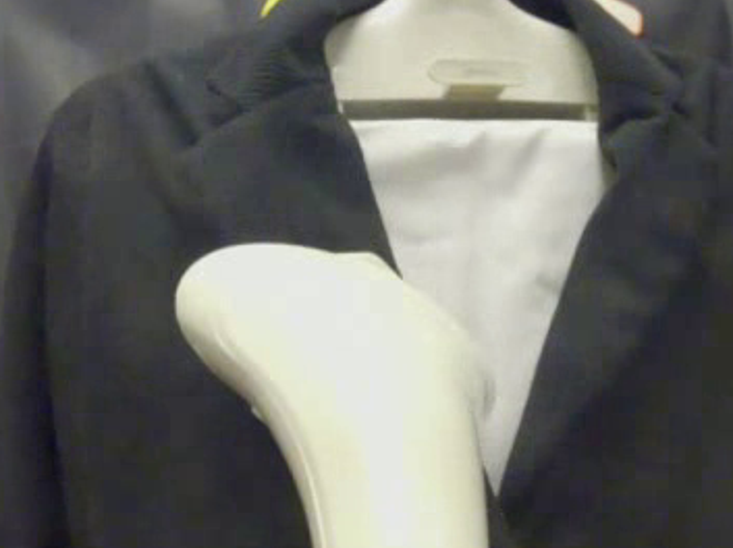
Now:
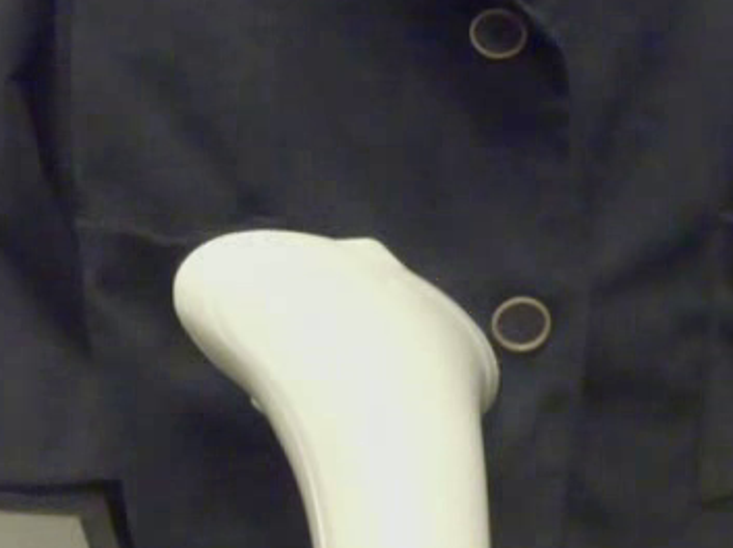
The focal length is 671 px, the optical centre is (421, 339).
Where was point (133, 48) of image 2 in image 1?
out of view
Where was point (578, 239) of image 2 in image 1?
out of view
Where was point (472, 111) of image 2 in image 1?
out of view
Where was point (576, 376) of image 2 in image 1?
out of view
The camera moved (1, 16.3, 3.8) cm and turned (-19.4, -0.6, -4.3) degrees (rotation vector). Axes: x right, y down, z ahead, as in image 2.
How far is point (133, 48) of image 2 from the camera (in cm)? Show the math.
Same point in image 1: out of view, so can't triangulate
Depth: about 21.4 cm
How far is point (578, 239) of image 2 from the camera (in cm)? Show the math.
Same point in image 1: out of view, so can't triangulate
Depth: about 24.9 cm
